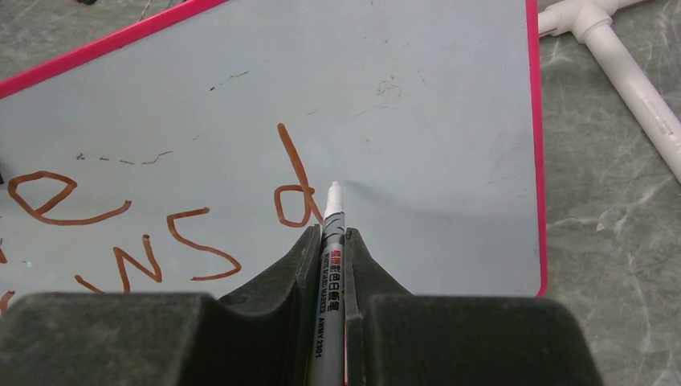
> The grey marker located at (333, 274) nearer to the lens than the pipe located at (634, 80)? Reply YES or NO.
YES.
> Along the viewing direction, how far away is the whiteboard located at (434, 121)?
About 193mm.
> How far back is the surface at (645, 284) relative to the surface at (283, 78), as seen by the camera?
About 147mm.
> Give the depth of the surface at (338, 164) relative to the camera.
About 194mm.
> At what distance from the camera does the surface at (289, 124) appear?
About 177mm.
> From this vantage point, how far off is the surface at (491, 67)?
About 185mm.
